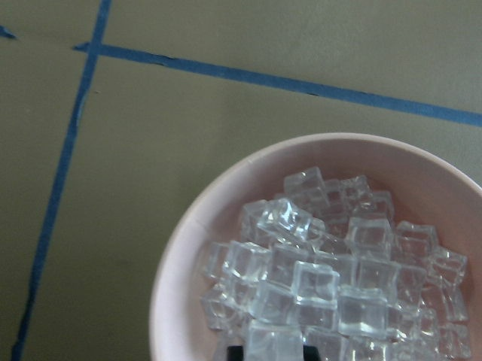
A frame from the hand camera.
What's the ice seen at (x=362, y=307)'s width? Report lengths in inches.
Probably around 1.2 inches.
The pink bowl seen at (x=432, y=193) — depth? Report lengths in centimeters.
20.4 centimeters.
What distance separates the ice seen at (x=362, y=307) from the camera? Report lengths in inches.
I'd estimate 8.2 inches.
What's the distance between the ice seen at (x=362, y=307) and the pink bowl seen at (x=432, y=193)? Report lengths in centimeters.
~7.9 centimeters
